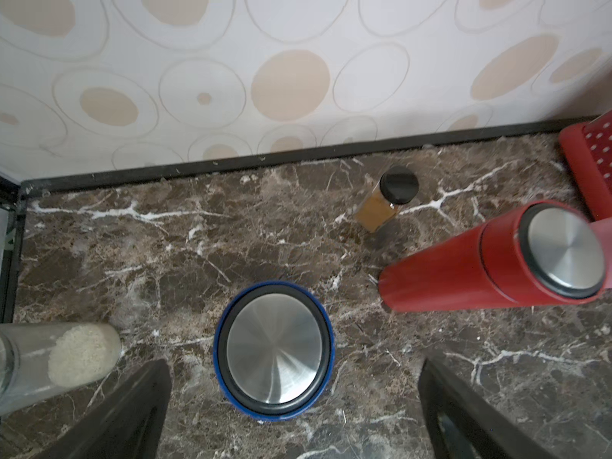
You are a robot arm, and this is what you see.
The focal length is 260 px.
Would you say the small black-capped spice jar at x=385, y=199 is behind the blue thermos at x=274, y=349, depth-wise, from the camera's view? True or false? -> True.
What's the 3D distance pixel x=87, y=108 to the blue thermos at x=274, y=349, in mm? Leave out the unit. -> 349
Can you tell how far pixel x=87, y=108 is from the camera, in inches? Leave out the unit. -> 11.4
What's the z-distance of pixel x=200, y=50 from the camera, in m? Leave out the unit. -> 0.264
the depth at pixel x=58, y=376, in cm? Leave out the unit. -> 22.8
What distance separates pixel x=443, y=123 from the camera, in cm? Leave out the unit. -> 48.3
